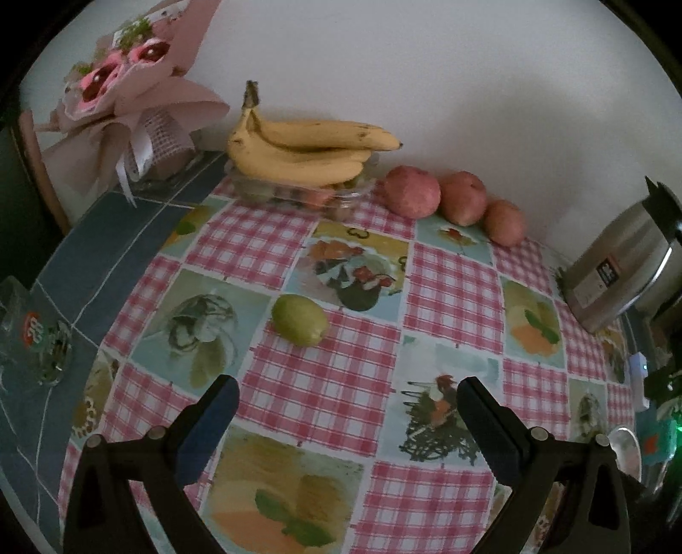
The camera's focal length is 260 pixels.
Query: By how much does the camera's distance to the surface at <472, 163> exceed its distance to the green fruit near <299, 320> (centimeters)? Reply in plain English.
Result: 11.8 cm farther.
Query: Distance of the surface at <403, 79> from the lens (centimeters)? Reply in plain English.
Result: It's roughly 25.0 cm from the lens.
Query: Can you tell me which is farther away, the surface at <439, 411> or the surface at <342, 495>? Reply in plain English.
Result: Farther: the surface at <439, 411>
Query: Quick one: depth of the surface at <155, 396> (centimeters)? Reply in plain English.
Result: The surface at <155, 396> sits about 17.6 cm away.
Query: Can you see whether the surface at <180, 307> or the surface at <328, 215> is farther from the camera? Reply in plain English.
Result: Probably the surface at <328, 215>.
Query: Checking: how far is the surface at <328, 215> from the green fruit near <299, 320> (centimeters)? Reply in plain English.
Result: Straight line: 16.3 cm.
